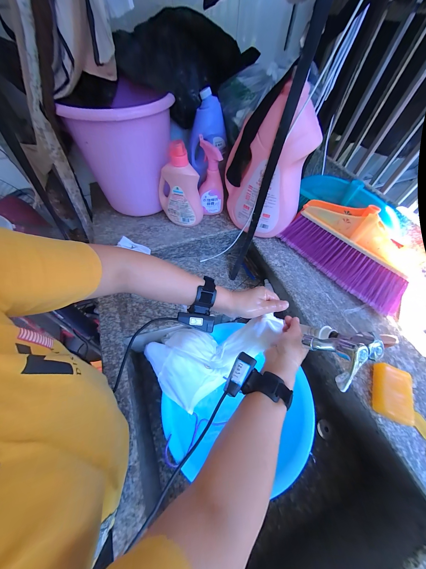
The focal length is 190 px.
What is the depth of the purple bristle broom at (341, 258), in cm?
50.7
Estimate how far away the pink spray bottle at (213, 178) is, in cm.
62.9
